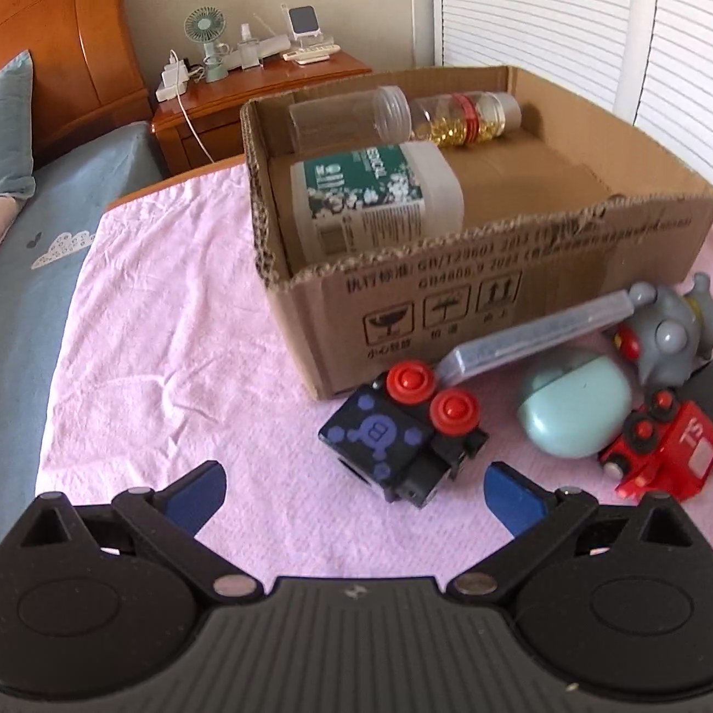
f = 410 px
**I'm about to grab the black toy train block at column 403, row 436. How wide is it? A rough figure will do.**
51 mm.

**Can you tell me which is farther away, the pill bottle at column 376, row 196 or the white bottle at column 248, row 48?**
The white bottle.

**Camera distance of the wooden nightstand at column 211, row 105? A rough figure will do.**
663 mm.

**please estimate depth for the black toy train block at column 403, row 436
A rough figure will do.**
149 mm.

